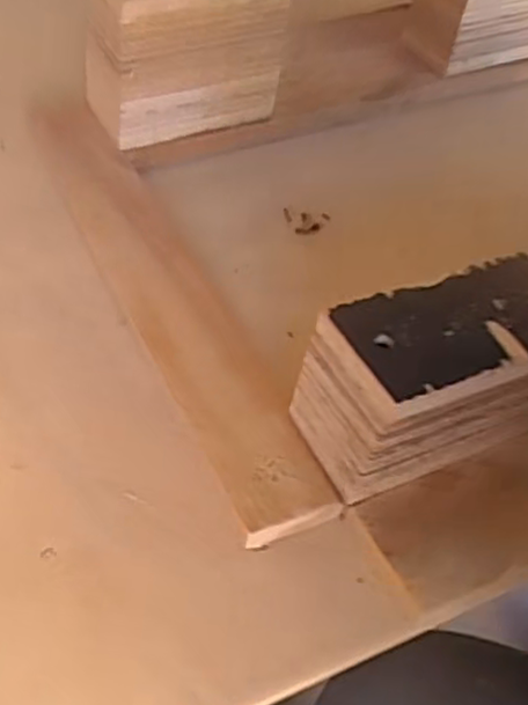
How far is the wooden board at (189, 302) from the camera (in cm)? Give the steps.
Opposite edges: (62, 98), (299, 531)
Real size ≈ 29.0 cm
Apparent size = sqrt((299 - 62)^2 + (531 - 98)^2) = 494 px
Focal length ≈ 790 px
Depth = focal length * real size / apparent size = 790 * 29.0 / 494 = 46.4 cm
